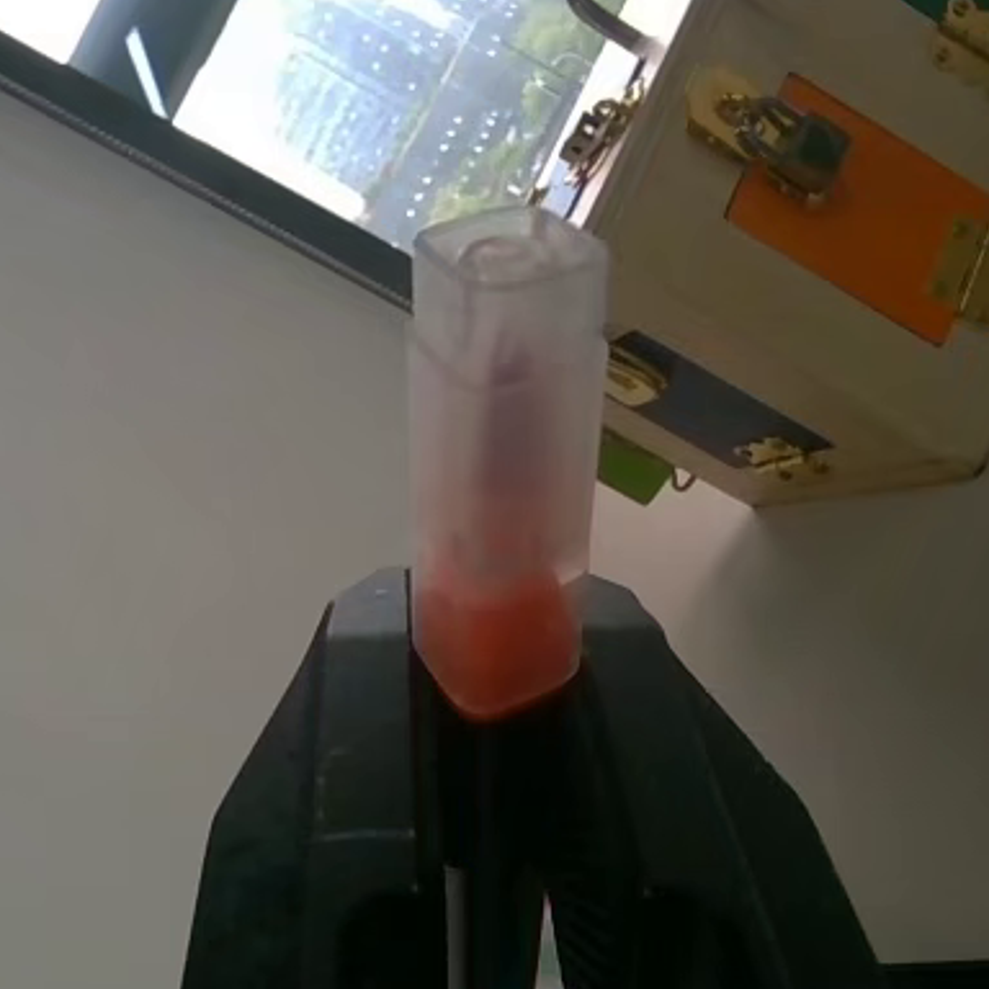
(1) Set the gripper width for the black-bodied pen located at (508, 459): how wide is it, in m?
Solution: 0.012 m
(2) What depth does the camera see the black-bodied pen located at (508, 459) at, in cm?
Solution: 6.4 cm
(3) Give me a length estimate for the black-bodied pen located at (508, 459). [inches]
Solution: 1.3 in
